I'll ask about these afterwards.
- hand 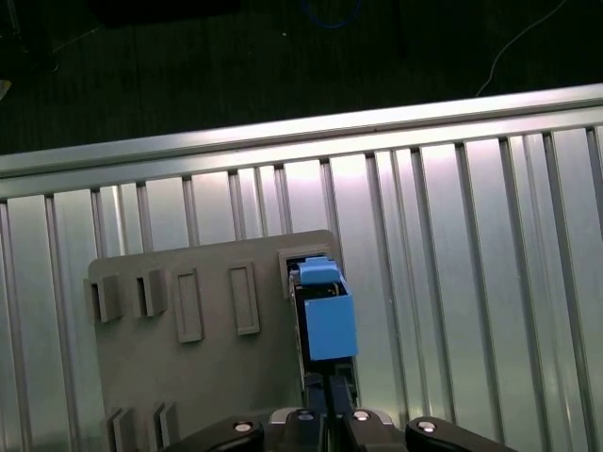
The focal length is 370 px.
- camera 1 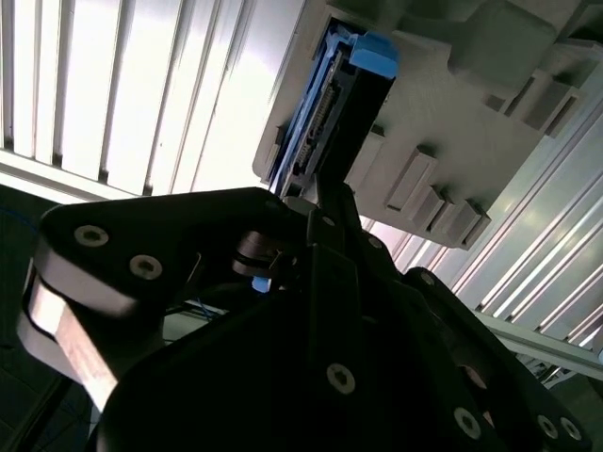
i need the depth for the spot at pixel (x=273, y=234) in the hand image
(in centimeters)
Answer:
31.5 cm
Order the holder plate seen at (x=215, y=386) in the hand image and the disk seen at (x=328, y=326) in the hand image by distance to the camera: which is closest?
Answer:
the disk
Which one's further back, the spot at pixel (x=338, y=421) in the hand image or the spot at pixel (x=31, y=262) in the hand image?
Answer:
the spot at pixel (x=31, y=262) in the hand image
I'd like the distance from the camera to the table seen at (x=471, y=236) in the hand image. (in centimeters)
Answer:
32.2 cm
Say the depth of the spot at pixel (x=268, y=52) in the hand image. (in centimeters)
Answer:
109.3 cm
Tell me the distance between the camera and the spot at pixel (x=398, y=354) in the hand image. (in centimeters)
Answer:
31.9 cm
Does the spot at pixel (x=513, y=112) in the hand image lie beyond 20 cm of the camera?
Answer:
yes
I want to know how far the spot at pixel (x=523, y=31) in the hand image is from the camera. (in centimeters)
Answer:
112.4 cm
